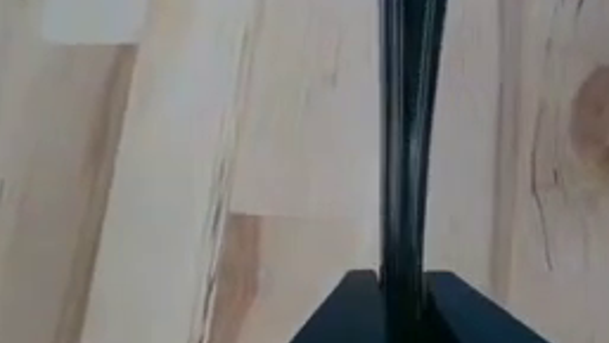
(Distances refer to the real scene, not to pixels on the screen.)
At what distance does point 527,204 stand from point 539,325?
33 millimetres

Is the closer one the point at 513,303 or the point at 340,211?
the point at 513,303

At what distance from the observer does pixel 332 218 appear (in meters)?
0.23

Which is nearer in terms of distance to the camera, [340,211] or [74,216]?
[340,211]

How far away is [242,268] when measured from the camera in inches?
9.14

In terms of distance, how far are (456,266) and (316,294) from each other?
0.04m

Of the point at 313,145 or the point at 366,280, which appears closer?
the point at 366,280

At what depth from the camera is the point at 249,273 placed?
23.1 centimetres

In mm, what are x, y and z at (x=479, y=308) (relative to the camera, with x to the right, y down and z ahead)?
(21, 16, 90)

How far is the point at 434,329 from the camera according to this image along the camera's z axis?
0.09 metres

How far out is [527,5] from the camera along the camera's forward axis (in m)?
0.23

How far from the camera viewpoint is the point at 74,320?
246mm

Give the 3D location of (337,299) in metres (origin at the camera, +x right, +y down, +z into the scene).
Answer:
(0.004, 0.016, 0.095)

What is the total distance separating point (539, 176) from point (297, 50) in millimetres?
85

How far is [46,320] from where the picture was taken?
0.818 ft

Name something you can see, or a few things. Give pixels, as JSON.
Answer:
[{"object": "handle", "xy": [389, 254]}]

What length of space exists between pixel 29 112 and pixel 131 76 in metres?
0.04

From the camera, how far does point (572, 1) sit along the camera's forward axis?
22.1 cm
